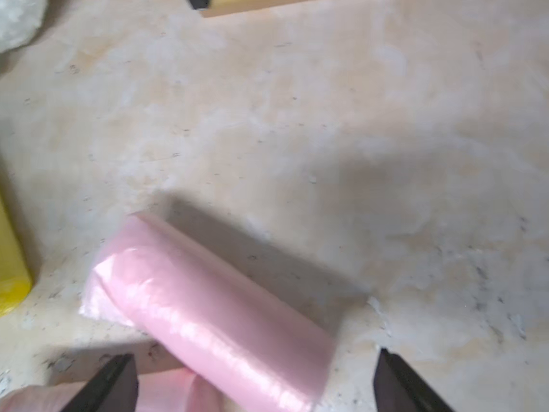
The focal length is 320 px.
Operator: How far does the arm still need to advance before the fingertips are even with the uppermost pink roll at (162, 286)?
(A) 3.8 cm
(B) 12.1 cm
(C) 6.7 cm
(D) 21.7 cm
Robot: (C) 6.7 cm
Operator: How much left-right adjustment before the fingers are lined up with the uppermost pink roll at (162, 286)?
(A) 4.9 cm to the right
(B) 4.9 cm to the left
Robot: (B) 4.9 cm to the left
